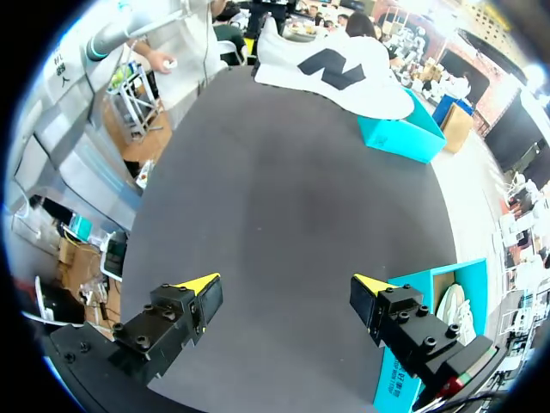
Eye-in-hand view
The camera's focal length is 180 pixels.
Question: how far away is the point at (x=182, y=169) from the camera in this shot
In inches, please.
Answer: approx. 16.8 inches

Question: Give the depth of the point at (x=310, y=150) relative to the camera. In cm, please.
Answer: approx. 48.7 centimeters

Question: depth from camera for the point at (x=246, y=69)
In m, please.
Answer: approx. 0.716 meters

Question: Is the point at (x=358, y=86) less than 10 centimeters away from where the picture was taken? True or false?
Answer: false

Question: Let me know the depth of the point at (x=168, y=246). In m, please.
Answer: approx. 0.342 meters

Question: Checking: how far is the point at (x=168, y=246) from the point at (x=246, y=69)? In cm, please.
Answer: approx. 90.8 centimeters

